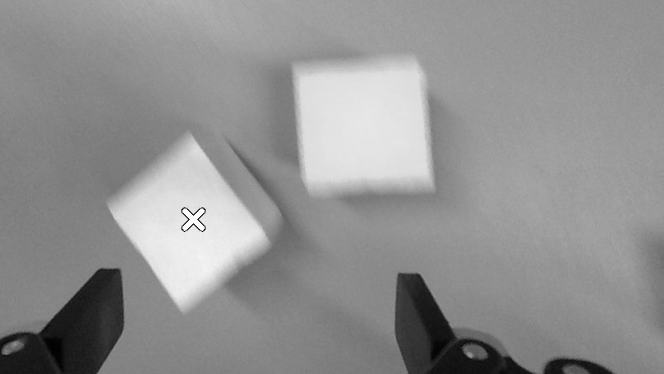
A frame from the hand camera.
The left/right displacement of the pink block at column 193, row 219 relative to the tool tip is 3.8 centimetres left.
